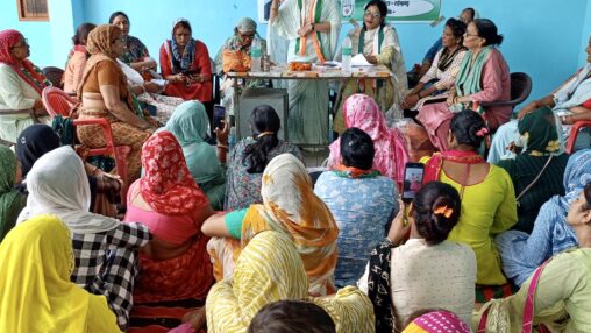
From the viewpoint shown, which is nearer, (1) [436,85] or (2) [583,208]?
(2) [583,208]

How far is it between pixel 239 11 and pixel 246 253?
6121 mm

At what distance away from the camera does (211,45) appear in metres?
7.54

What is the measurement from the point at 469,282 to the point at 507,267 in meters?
1.26

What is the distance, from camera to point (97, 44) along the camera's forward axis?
12.9ft

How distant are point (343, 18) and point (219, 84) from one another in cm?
197

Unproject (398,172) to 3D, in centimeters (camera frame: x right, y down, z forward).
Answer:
(65, 4, 371)

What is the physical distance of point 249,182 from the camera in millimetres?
3158

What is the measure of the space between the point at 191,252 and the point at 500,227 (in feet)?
5.30

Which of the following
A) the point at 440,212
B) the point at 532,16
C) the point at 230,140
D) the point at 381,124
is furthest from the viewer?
the point at 532,16

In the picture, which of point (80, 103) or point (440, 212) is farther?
point (80, 103)

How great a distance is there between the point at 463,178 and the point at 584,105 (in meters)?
2.20

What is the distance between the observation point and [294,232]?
227 centimetres

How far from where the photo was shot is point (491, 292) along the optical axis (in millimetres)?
3183

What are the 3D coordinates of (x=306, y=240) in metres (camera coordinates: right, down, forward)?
(0.04, 0.29, 2.28)

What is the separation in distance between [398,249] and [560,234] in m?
1.24

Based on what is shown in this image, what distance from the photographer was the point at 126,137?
157 inches

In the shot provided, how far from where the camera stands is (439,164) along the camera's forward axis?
9.93ft

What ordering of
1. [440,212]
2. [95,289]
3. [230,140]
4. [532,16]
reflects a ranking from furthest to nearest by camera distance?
[532,16], [230,140], [95,289], [440,212]

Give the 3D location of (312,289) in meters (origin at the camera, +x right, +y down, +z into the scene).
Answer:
(0.07, 0.51, 2.40)

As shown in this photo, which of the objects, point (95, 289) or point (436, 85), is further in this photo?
point (436, 85)

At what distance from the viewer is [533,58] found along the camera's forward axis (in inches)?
282

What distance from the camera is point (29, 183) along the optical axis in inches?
89.1
